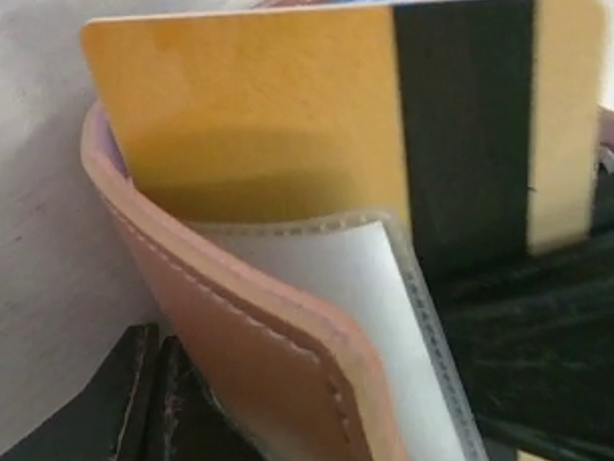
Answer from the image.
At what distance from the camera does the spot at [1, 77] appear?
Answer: 115 mm
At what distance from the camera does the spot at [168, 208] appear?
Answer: 101 mm
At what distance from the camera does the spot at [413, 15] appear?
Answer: 77 mm
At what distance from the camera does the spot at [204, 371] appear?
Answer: 109 mm
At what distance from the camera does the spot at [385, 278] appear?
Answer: 93 mm
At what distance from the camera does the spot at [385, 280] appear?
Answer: 93 mm
